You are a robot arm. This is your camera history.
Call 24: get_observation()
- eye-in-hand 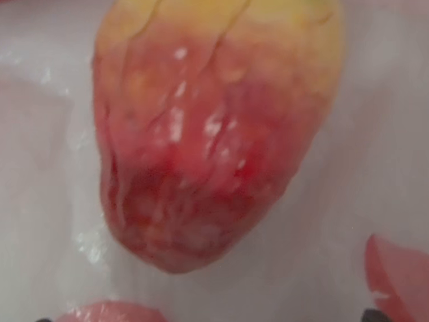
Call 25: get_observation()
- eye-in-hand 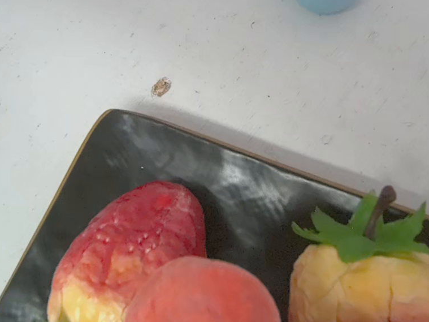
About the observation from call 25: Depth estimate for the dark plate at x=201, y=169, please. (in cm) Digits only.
17.7
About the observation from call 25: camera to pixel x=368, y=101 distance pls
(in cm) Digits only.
18.3
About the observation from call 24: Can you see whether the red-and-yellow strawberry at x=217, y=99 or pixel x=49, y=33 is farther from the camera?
pixel x=49, y=33
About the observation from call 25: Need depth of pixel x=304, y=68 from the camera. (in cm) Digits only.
19.3
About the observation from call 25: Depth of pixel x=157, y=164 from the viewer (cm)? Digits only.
18.2
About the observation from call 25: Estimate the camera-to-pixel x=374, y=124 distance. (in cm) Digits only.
17.9
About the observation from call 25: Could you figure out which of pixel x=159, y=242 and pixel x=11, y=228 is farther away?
pixel x=11, y=228
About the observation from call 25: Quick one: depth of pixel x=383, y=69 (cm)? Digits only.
18.6
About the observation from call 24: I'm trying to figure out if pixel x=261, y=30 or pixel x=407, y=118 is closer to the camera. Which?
pixel x=261, y=30
